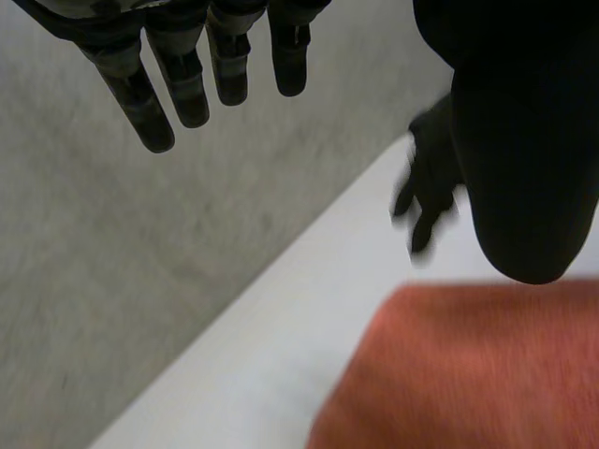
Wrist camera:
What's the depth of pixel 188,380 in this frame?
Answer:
roughly 21.0 in
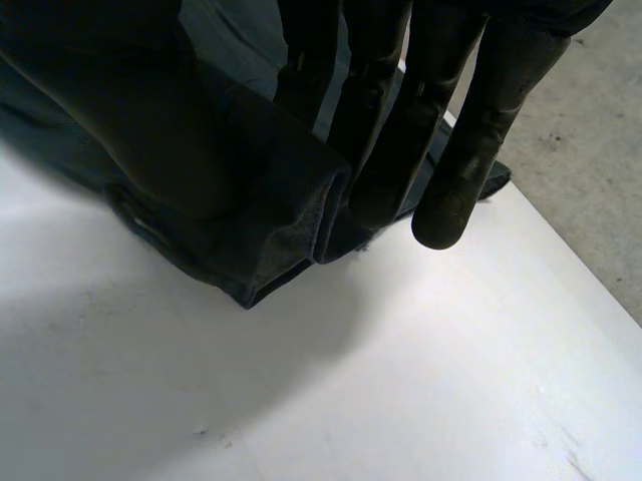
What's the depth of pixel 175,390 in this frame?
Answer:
roughly 4.3 in
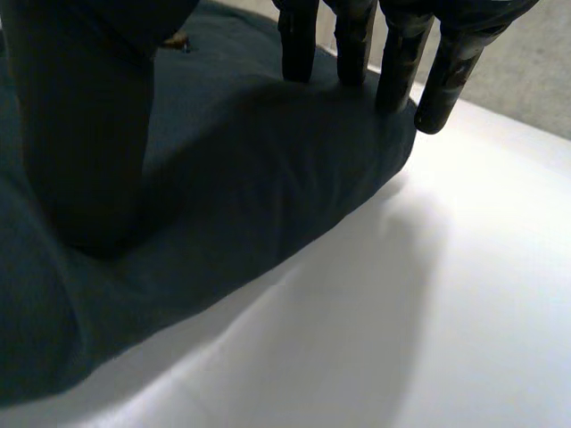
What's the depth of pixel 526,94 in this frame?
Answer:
roughly 18.4 in
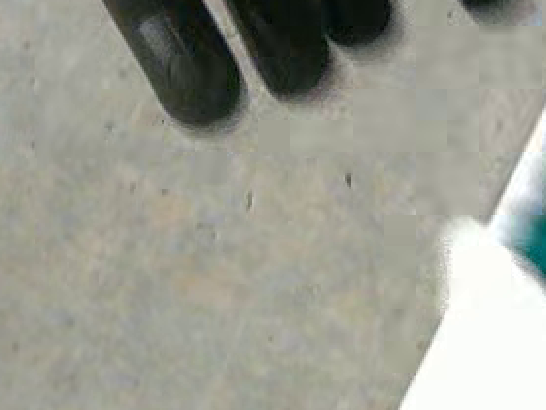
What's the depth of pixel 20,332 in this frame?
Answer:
roughly 21.1 in
